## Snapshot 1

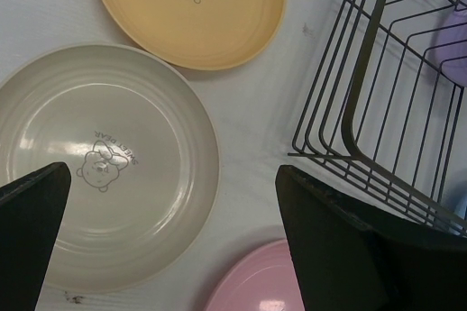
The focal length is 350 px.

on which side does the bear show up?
left
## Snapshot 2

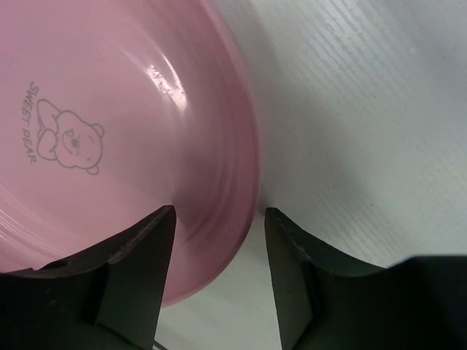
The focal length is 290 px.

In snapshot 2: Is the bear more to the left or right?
left
